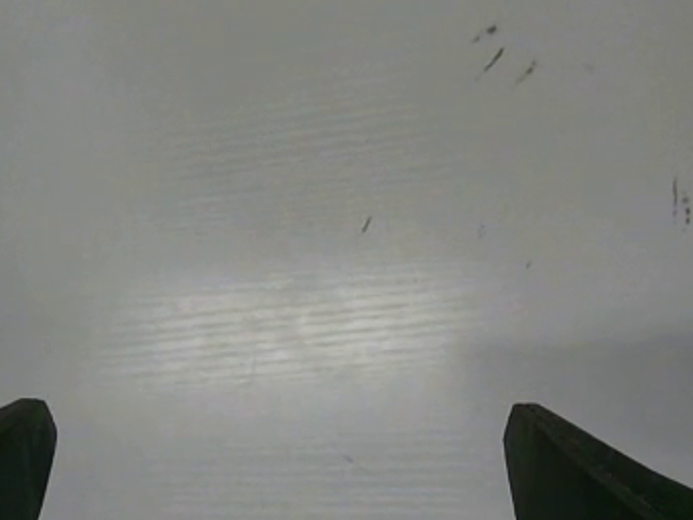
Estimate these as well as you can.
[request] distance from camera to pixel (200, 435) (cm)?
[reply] around 34.9 cm
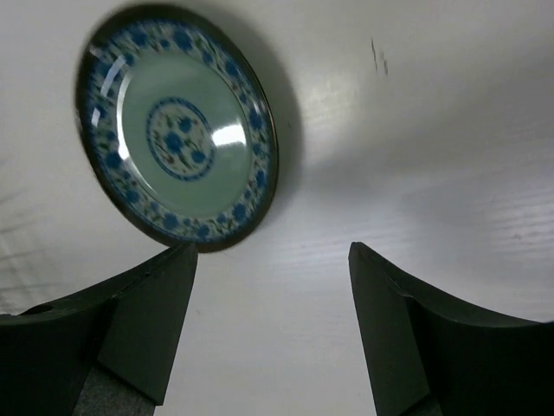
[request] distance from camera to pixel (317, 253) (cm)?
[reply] around 21.2 cm
